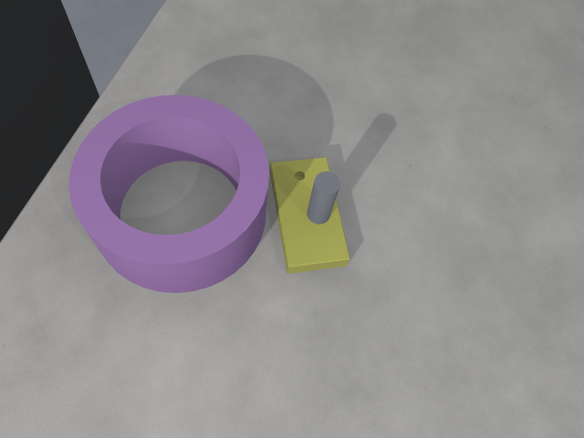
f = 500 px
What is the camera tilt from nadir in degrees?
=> 26
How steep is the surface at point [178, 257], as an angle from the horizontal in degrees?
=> 1
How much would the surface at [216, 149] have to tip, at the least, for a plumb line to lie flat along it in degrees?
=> 0
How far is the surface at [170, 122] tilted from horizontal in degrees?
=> 90
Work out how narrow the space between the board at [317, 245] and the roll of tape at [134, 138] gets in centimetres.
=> 0.6
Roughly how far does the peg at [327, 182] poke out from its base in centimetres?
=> 3.9
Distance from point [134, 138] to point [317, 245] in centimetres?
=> 12.6
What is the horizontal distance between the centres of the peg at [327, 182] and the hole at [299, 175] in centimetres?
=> 2.9
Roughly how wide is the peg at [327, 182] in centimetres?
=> 1.5
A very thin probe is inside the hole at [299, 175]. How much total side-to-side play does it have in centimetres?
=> 0.7
